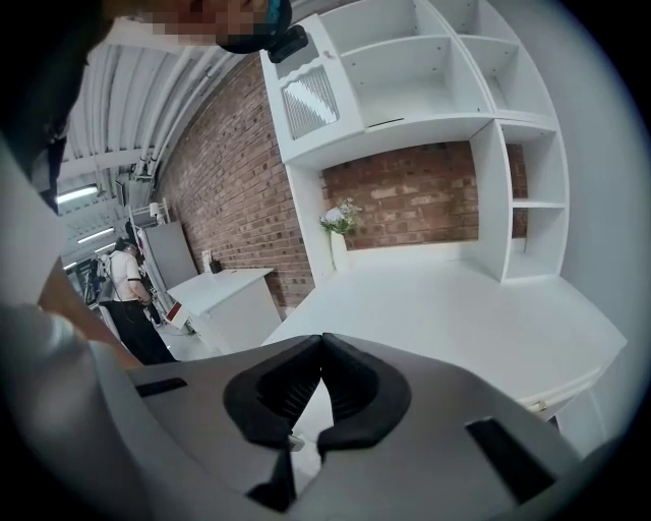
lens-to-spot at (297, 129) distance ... 42.5 centimetres
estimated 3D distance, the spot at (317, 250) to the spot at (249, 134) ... 95.6 centimetres
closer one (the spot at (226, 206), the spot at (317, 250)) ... the spot at (317, 250)
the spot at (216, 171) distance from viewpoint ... 105.9 centimetres
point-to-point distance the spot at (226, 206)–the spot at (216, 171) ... 33.0 centimetres
